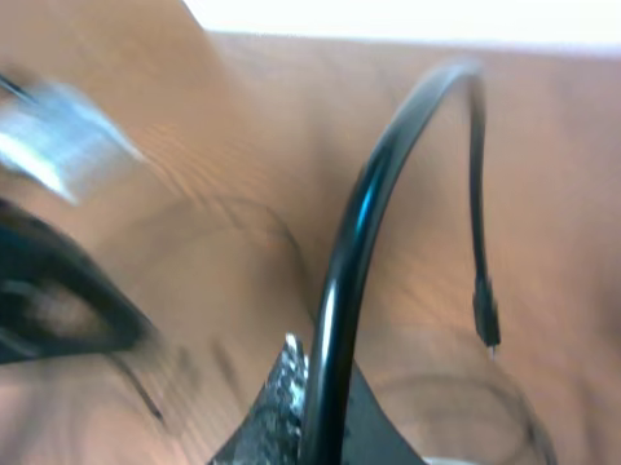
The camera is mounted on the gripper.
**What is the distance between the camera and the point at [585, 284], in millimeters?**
272 millimeters.

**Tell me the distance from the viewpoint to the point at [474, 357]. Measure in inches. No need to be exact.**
11 inches.

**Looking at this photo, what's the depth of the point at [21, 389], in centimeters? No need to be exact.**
43 centimeters.

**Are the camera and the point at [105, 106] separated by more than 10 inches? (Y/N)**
Y.

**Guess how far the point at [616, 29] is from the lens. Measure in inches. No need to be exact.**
15 inches.

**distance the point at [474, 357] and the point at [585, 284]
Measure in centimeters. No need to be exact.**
9 centimeters.

